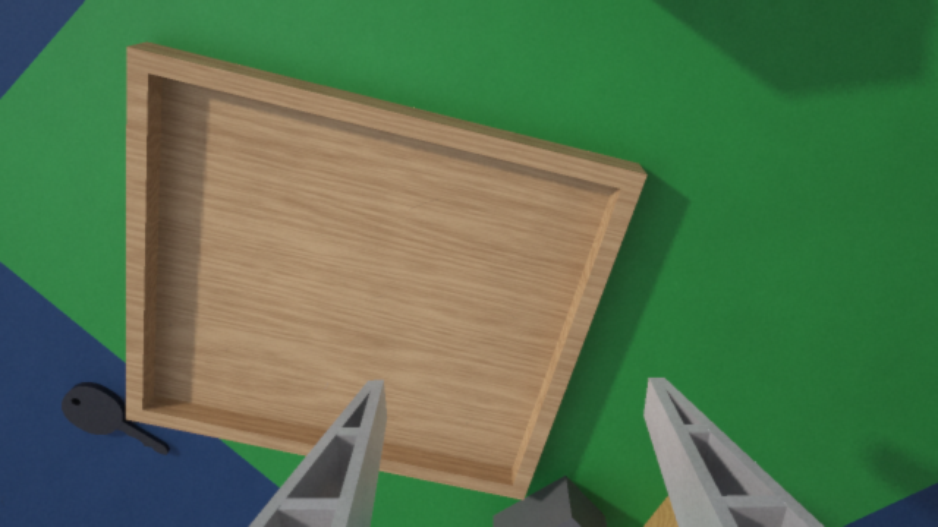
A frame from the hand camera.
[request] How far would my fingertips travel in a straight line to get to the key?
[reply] 201 mm.
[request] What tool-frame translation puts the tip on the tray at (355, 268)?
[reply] Left: 57 mm, then up: 3 mm, then forward: 74 mm.
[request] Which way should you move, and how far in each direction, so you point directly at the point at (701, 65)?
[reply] Right: 63 mm, then up: 78 mm.
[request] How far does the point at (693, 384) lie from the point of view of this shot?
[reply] 262 mm.
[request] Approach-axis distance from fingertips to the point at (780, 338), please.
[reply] 73 mm.
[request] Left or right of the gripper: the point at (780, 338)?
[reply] Right.
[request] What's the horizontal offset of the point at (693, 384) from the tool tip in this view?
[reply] Right: 80 mm.
